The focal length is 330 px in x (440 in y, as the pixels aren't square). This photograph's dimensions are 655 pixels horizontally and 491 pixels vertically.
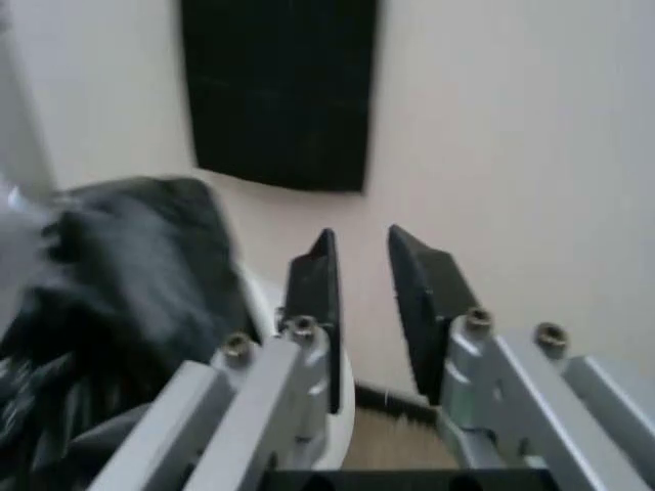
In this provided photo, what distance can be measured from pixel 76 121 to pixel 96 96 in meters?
0.076

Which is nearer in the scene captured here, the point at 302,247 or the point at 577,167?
the point at 577,167

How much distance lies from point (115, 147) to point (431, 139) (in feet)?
1.974

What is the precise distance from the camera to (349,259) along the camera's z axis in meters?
0.629

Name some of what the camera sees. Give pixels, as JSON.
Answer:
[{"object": "garbage bag", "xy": [134, 266]}]

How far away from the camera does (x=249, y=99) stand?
0.512m

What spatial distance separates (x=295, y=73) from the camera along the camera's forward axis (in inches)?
19.03

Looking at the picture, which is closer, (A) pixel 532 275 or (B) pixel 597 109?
(B) pixel 597 109

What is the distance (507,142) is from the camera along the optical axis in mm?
482

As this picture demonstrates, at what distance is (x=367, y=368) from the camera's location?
0.725m

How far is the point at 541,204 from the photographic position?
502mm

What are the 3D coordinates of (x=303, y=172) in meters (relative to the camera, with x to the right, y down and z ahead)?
(-0.030, -0.093, 0.544)

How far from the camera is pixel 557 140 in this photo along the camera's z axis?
0.463 meters

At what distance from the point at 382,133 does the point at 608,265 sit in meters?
0.386

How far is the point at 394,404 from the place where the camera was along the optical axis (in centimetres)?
73.8

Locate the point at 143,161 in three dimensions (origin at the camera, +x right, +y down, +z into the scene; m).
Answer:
(-0.353, -0.129, 0.657)

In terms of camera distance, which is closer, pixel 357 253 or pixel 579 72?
pixel 579 72

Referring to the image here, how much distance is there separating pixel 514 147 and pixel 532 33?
0.375ft
